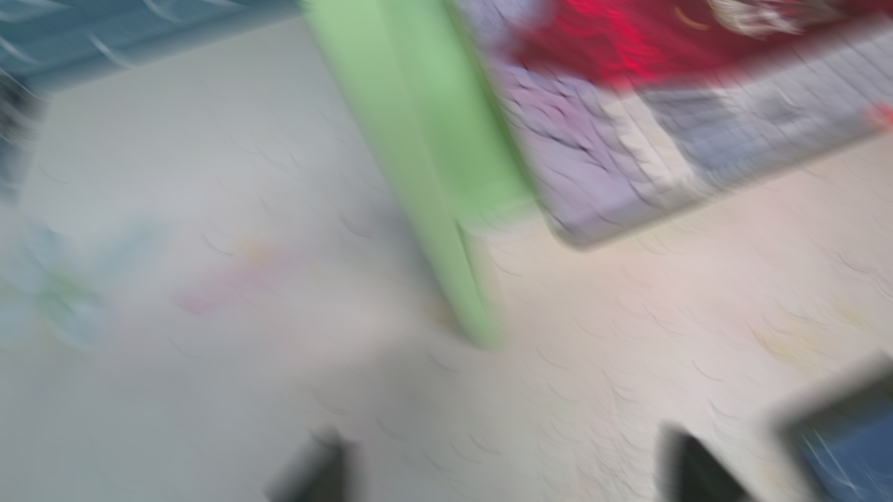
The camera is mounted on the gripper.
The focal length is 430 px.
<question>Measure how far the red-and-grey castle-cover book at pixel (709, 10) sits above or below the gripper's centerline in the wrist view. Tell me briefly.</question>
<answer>Should be 0.075 m up.</answer>
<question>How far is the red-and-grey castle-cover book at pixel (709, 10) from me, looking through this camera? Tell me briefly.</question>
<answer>About 0.154 m from the camera.</answer>
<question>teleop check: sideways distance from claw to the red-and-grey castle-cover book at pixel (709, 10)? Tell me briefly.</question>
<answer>Looks like 0.073 m right.</answer>
